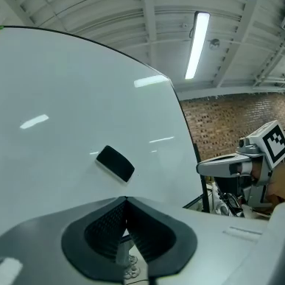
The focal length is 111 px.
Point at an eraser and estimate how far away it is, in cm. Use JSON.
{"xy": [115, 164], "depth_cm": 32.8}
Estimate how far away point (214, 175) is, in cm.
17.1
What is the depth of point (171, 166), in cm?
48.0
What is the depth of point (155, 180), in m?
0.404
